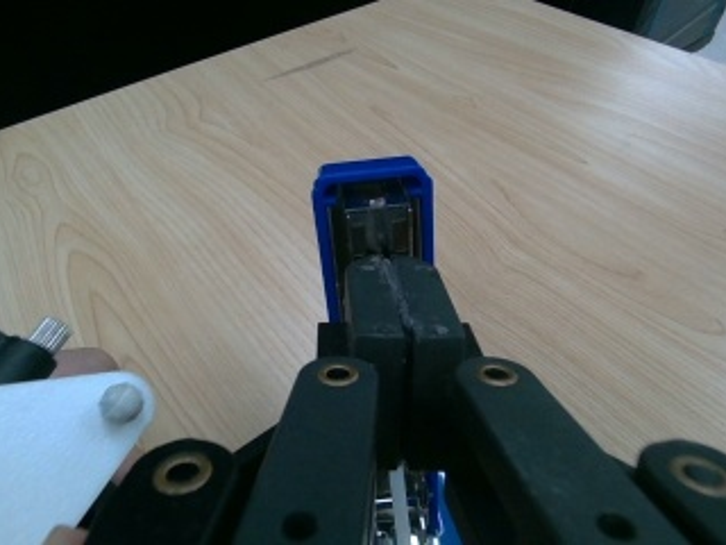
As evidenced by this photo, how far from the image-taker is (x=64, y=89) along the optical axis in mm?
468

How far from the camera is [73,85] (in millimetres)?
471

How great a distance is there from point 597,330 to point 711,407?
5.1 centimetres

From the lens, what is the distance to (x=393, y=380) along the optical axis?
0.262 feet

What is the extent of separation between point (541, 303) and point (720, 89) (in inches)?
10.28

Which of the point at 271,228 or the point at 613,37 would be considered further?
the point at 613,37

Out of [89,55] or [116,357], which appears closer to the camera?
[116,357]

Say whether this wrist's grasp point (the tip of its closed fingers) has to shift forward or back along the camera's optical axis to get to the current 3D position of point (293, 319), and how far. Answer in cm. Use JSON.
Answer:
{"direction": "forward", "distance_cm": 12.4}

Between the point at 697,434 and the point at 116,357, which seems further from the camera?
the point at 116,357

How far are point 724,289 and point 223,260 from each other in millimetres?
251

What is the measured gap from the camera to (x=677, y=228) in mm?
270

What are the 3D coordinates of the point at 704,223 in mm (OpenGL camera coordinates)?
(186, 27, -272)

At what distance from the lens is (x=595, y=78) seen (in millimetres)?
381

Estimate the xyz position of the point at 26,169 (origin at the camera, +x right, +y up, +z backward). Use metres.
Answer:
(-0.230, 0.071, -0.328)

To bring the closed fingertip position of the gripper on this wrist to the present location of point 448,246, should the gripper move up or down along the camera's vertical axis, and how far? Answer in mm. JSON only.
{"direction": "up", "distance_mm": 20}

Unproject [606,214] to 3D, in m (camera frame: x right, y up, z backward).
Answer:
(0.136, 0.032, -0.279)

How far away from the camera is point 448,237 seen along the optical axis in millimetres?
270

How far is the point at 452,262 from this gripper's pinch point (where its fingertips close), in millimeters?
152

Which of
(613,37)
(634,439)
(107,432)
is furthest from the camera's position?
(613,37)

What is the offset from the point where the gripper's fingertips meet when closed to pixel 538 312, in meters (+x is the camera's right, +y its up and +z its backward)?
(0.077, -0.012, -0.123)

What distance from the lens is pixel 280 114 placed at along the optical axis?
1.193ft

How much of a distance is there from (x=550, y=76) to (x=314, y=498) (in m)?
0.408

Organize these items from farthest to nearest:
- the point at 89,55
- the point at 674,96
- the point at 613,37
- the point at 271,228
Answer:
1. the point at 89,55
2. the point at 613,37
3. the point at 674,96
4. the point at 271,228

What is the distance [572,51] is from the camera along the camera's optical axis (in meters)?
0.413

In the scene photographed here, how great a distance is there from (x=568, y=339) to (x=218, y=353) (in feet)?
0.521

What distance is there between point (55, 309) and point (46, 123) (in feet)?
0.660

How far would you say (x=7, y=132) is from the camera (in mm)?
362
